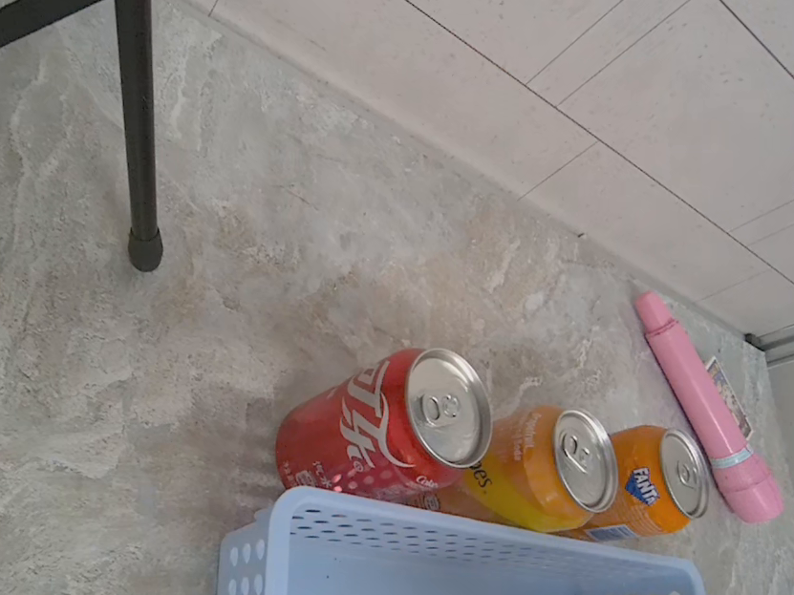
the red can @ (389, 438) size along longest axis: 118 millimeters
